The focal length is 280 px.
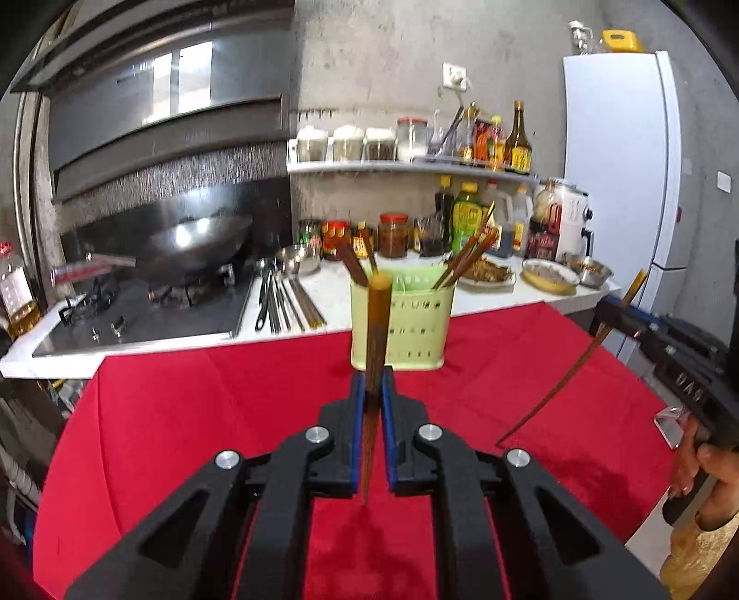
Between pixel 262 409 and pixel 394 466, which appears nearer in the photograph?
pixel 394 466

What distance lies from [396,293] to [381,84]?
717 millimetres

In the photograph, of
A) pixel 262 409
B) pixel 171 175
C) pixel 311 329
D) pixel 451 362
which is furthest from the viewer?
pixel 171 175

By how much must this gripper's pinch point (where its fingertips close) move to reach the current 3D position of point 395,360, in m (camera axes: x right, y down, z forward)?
(0.039, 0.038, 0.281)

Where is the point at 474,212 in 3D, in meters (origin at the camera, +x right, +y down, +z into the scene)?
(0.344, -0.321, 0.846)

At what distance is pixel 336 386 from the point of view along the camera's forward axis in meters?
0.383

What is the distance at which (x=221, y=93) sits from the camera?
1.693 ft

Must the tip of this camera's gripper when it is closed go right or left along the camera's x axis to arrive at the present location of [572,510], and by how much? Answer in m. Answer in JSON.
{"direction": "right", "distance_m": 0.049}

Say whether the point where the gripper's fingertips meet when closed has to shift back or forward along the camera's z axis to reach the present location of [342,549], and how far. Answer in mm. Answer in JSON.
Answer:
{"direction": "forward", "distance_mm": 58}

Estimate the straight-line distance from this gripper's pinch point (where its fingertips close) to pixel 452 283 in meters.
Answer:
0.251

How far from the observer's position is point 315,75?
59.8 centimetres

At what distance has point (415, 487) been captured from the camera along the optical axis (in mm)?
65

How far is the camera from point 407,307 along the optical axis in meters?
0.367

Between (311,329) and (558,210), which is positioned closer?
(311,329)

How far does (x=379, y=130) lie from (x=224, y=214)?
504 mm

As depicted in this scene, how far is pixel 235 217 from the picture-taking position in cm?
69.5

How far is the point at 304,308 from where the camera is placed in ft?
1.902

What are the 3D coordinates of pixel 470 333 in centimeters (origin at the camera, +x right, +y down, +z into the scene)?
(18.5, 4.0, 49.5)

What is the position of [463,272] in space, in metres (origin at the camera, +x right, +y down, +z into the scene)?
(0.114, -0.046, 0.327)

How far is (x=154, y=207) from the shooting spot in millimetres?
651

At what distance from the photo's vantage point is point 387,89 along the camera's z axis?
0.663 metres

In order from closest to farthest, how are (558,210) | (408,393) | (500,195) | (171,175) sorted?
(408,393) < (171,175) < (558,210) < (500,195)

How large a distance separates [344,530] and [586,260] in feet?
3.388

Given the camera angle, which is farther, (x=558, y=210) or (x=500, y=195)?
(x=500, y=195)

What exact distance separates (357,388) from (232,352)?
0.403 m

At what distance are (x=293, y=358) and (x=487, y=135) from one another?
2.807ft

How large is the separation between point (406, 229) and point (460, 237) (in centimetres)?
20.6
